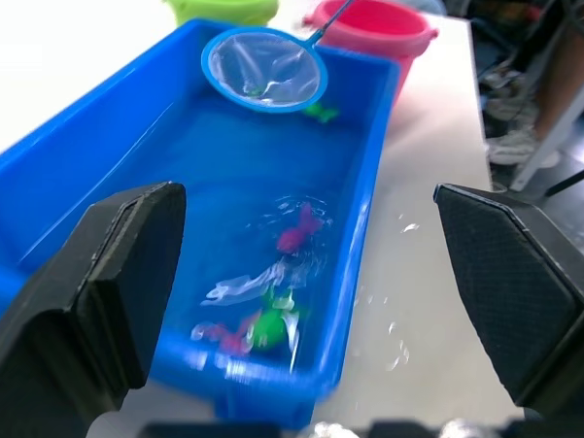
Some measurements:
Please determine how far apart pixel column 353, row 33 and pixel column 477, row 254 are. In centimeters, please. Roughly 31.0 cm.
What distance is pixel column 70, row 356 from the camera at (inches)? I'd say 2.3 in.
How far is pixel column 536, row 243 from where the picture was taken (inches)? 2.5 in.
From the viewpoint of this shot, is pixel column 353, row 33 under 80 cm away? Yes.
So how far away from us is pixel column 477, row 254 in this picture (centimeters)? Looks like 8.0 cm.
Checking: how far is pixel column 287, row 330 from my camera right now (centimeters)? It's 21.3 cm away.
